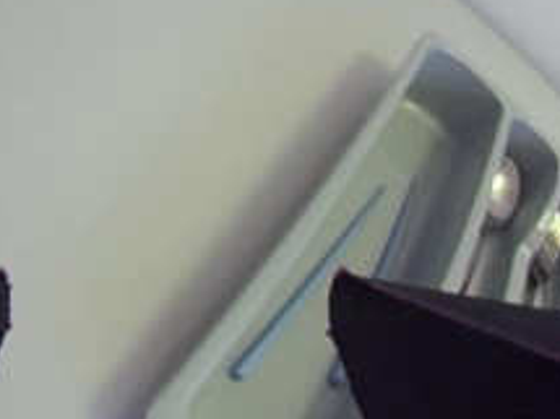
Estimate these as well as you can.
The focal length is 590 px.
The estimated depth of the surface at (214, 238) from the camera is 31 cm.
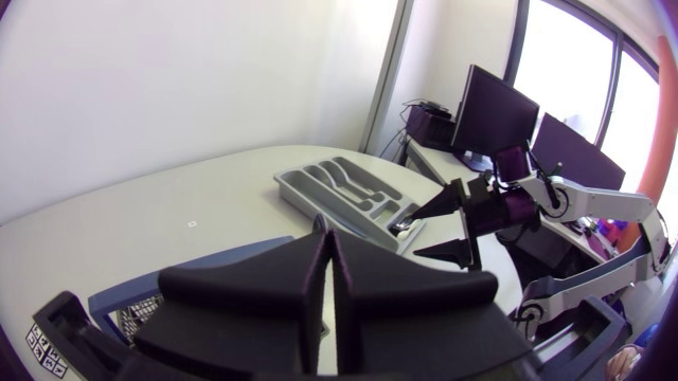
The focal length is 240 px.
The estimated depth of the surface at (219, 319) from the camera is 3 cm.
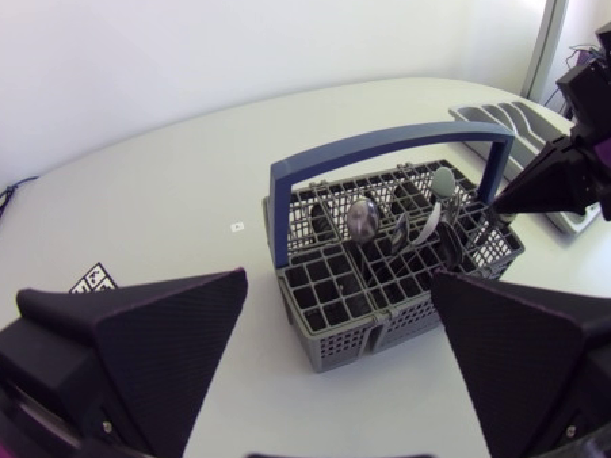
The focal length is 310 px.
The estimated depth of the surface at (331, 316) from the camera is 22 cm.
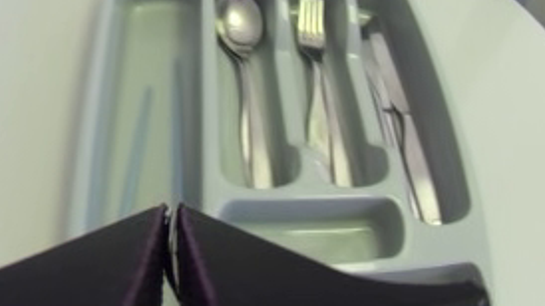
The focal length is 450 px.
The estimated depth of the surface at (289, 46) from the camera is 39 cm.
